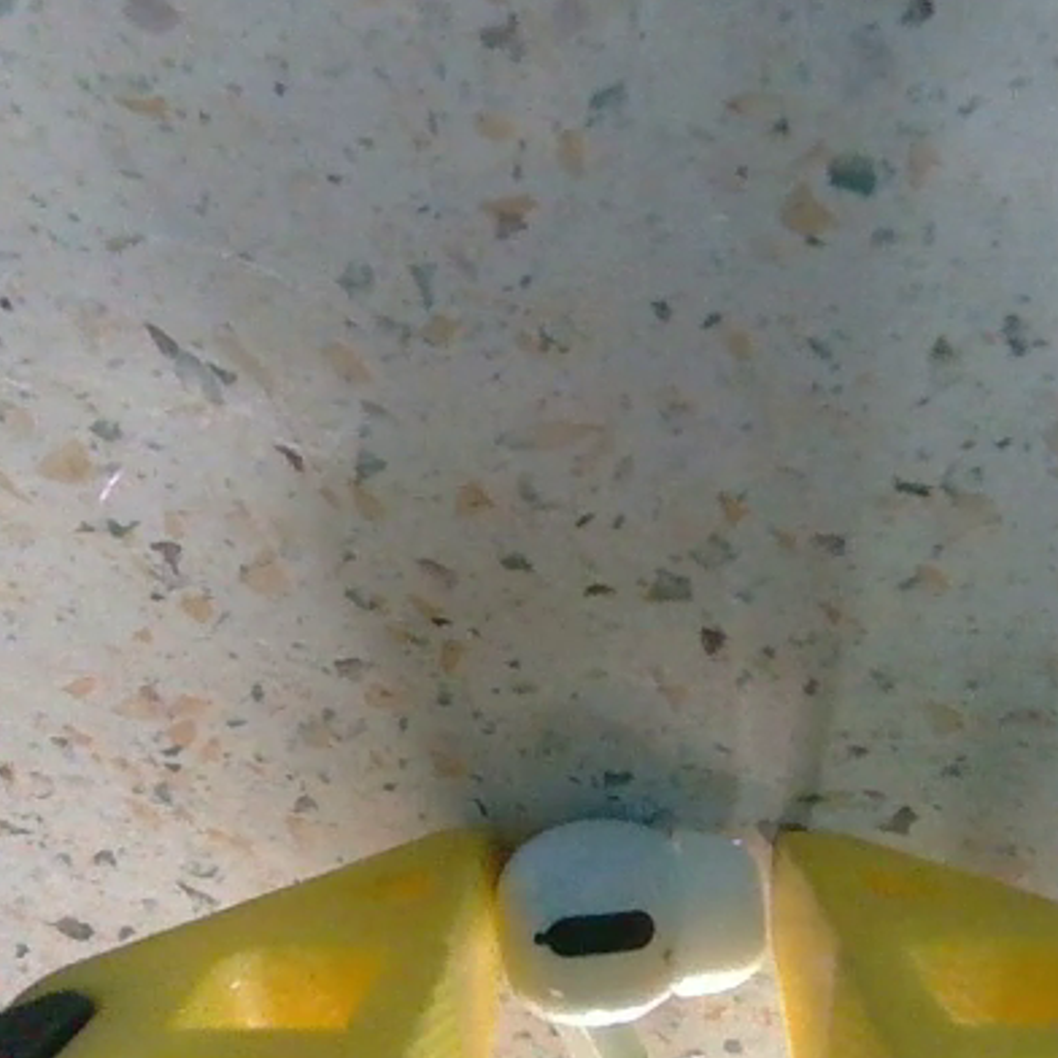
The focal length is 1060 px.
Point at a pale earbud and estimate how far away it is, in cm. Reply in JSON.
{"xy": [622, 916], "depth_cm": 8.5}
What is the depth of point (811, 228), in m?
0.064
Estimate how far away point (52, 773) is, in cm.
9.3
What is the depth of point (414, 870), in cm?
8.0
